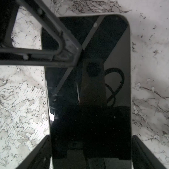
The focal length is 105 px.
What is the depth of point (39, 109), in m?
0.167
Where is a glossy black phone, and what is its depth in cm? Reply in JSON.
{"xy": [89, 89], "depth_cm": 8.6}
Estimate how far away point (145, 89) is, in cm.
14.1
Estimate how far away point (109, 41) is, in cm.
8.1
